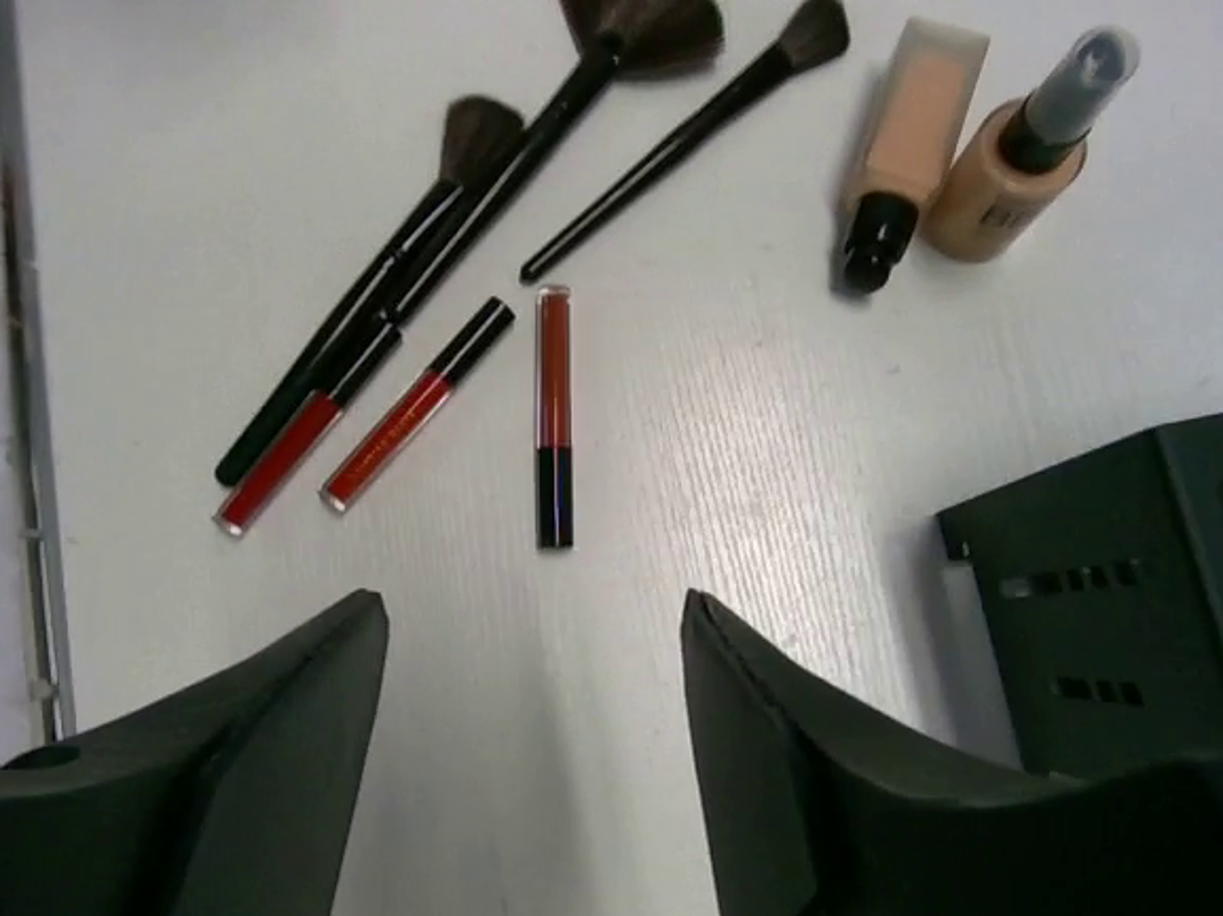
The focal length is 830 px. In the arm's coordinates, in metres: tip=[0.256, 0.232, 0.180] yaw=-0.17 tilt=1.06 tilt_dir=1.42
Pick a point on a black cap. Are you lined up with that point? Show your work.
Black cap: at (885, 221)
Going straight down, the gripper lands at: (570, 641)
Gap right in the image ≈ 0.117 m
Gap up in the image ≈ 0.153 m
Image right, in the arm's axes = (cos(yaw), sin(yaw)) = (cos(-0.17), sin(-0.17)) = (0.986, -0.169)
Image up, in the arm's axes = (-sin(yaw), cos(yaw)) = (0.169, 0.986)
Move = gap right * image right + gap up * image up = 0.117 * (0.986, -0.169) + 0.153 * (0.169, 0.986) = (0.141, 0.131) m
Goal = tip + move = (0.256, 0.232) + (0.141, 0.131) = (0.397, 0.363) m
Distance to move = sqrt(0.141^2 + 0.131^2) = 0.192 m
Lined up (within 0.02 m)? 0.192 >= 0.02, so no
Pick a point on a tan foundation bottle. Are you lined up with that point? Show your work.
Tan foundation bottle: at (1029, 149)
Going straight down, the gripper lands at: (570, 641)
Gap right in the image ≈ 0.151 m
Gap up in the image ≈ 0.158 m
Image right, in the arm's axes = (cos(yaw), sin(yaw)) = (cos(-0.17), sin(-0.17)) = (0.986, -0.169)
Image up, in the arm's axes = (-sin(yaw), cos(yaw)) = (0.169, 0.986)
Move = gap right * image right + gap up * image up = 0.151 * (0.986, -0.169) + 0.158 * (0.169, 0.986) = (0.176, 0.130) m
Goal = tip + move = (0.256, 0.232) + (0.176, 0.130) = (0.432, 0.362) m
Distance to move = sqrt(0.176^2 + 0.130^2) = 0.219 m
Lined up (within 0.02 m)? 0.219 >= 0.02, so no
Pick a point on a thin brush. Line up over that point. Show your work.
Thin brush: at (813, 37)
Going straight down, the gripper lands at: (570, 641)
Gap right in the image ≈ 0.098 m
Gap up in the image ≈ 0.244 m
Image right, in the arm's axes = (cos(yaw), sin(yaw)) = (cos(-0.17), sin(-0.17)) = (0.986, -0.169)
Image up, in the arm's axes = (-sin(yaw), cos(yaw)) = (0.169, 0.986)
Move = gap right * image right + gap up * image up = 0.098 * (0.986, -0.169) + 0.244 * (0.169, 0.986) = (0.138, 0.224) m
Goal = tip + move = (0.256, 0.232) + (0.138, 0.224) = (0.394, 0.456) m
Distance to move = sqrt(0.138^2 + 0.224^2) = 0.263 m
Already lined up (within 0.02 m)? 0.263 >= 0.02, so no
